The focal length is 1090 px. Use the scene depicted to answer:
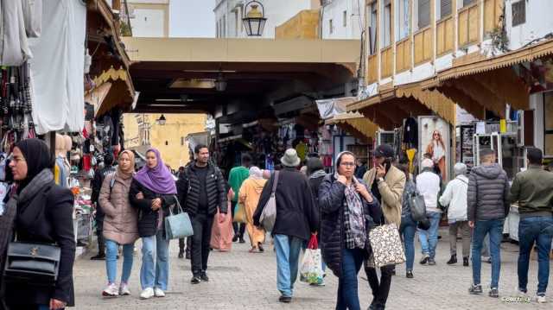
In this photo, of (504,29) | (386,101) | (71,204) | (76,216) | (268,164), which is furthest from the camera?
(268,164)

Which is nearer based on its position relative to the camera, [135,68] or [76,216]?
[76,216]

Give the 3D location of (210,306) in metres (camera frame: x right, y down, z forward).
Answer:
(-0.72, 1.67, 11.91)

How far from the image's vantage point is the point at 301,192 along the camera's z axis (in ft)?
41.2

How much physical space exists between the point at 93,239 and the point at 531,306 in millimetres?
11561

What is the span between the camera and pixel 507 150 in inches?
833

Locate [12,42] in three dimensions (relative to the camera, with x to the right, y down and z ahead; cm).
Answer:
(-227, -97, 936)

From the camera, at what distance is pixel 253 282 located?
47.9 ft

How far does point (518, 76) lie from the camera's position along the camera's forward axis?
20.0 meters

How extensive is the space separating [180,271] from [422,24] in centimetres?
1408

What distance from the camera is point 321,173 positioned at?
14.9 meters

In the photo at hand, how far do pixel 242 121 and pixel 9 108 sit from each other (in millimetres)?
36336

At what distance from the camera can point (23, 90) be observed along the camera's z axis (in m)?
12.8

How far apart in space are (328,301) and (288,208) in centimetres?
118

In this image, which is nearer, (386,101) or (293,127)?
(386,101)

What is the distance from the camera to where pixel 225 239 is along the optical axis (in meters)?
15.4

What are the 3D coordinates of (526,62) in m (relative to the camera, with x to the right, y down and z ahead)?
(4.21, -1.56, 18.30)

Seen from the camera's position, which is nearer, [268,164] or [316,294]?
[316,294]

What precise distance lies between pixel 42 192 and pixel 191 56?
2601cm

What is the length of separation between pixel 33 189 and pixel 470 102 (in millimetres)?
16877

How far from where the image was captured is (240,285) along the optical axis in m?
14.3

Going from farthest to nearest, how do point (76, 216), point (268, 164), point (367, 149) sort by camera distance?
point (268, 164) > point (367, 149) > point (76, 216)

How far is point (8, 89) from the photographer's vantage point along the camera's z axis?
12.4 m
